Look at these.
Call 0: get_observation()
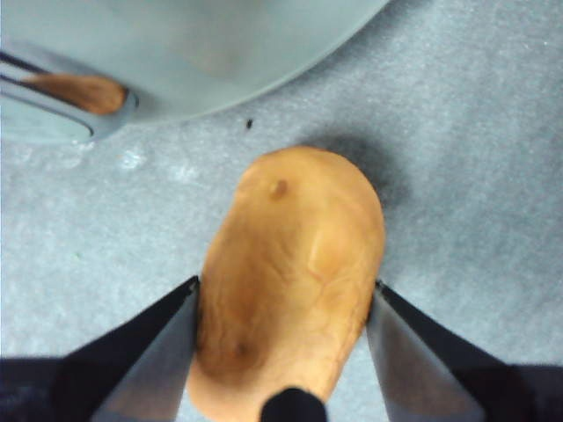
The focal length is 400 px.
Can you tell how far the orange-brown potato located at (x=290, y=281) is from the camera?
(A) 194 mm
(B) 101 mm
B
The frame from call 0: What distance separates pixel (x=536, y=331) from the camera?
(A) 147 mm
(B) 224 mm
A
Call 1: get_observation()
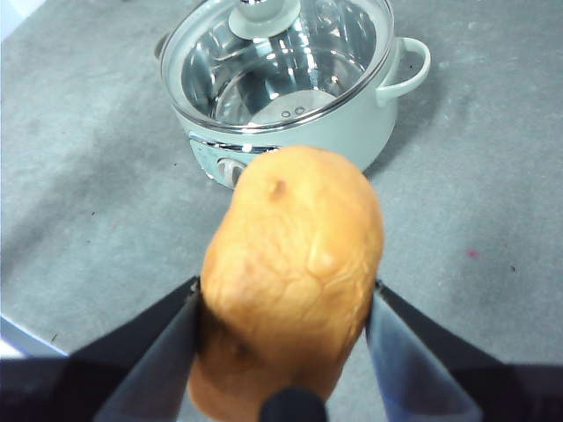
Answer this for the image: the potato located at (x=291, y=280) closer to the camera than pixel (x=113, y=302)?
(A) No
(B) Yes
B
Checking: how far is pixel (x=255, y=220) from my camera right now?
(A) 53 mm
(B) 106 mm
B
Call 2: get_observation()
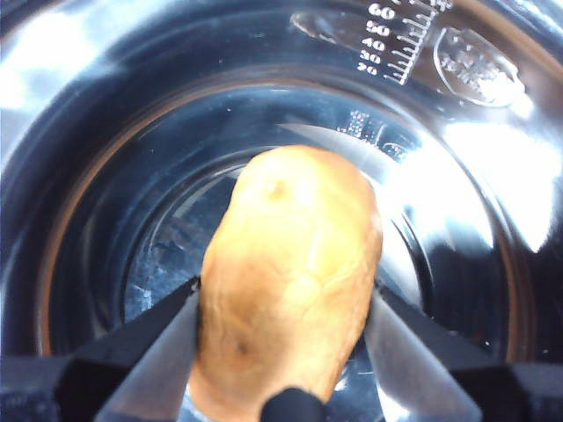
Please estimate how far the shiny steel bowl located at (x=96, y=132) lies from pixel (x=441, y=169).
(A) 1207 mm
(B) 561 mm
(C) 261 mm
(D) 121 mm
D
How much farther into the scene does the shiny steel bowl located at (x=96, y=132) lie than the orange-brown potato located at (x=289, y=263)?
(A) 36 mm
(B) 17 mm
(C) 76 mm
A
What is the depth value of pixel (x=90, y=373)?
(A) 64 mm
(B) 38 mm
A
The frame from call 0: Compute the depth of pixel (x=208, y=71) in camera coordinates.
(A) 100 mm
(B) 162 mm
A
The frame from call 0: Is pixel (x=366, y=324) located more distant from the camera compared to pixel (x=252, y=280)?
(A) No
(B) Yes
B
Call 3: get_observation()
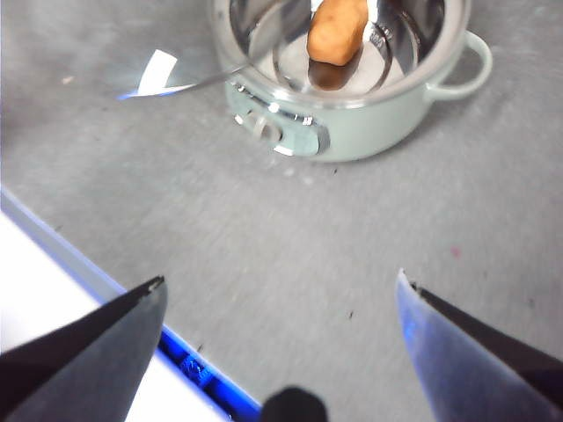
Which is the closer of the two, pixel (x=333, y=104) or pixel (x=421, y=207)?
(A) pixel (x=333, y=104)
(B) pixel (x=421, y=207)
A
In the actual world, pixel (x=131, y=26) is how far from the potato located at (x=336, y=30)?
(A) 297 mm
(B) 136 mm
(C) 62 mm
A
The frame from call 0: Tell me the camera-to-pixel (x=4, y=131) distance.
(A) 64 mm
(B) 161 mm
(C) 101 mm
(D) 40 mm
C
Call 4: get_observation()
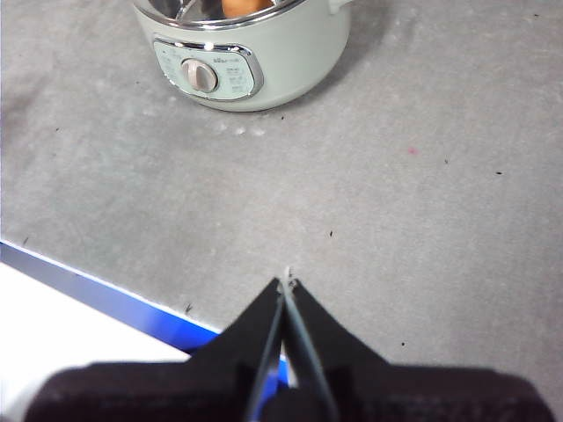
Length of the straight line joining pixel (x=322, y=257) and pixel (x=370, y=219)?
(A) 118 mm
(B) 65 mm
B
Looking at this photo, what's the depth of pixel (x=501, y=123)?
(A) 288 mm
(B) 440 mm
B
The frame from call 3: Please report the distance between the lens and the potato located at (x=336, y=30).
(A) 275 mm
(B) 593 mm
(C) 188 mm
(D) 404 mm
D
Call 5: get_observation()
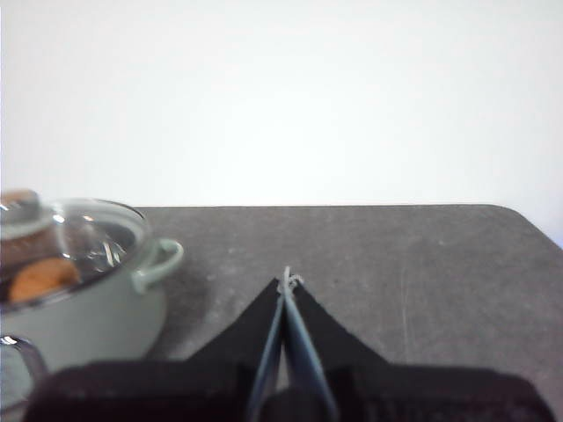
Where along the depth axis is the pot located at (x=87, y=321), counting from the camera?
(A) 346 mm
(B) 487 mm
A
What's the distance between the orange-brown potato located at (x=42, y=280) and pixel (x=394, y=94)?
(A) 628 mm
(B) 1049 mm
A
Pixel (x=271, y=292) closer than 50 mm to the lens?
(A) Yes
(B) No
B
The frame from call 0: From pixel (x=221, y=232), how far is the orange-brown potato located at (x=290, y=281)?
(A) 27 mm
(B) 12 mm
A
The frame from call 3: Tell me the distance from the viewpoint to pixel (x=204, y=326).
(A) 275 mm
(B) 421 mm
B
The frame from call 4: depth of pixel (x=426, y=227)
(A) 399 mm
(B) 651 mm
A
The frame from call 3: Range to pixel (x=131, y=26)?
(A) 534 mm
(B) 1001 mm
A
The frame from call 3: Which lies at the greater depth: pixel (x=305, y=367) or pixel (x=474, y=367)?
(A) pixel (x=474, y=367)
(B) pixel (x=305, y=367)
B
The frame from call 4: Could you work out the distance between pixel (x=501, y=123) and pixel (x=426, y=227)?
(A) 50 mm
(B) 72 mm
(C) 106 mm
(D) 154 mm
D
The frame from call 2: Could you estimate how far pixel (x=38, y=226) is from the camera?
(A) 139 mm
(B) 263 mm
A
